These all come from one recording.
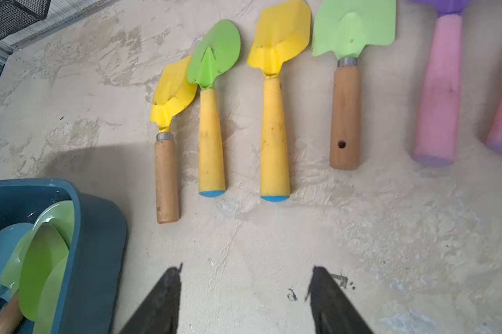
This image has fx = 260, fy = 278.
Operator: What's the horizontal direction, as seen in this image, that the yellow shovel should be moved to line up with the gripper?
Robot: left
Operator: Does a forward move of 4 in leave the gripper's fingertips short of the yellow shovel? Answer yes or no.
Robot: yes
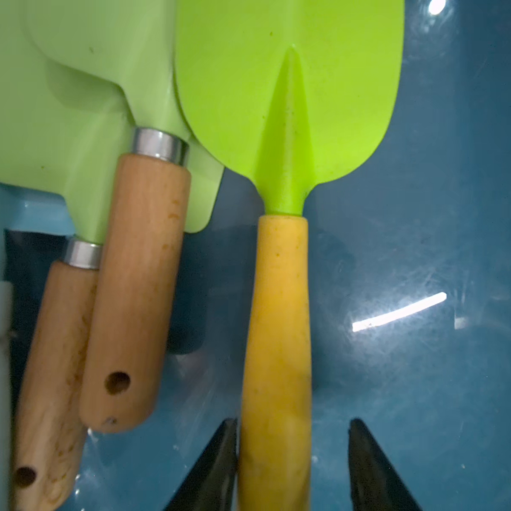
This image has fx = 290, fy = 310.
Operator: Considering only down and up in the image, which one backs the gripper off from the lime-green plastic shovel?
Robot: down
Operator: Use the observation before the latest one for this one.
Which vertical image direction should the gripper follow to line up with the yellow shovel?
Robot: up
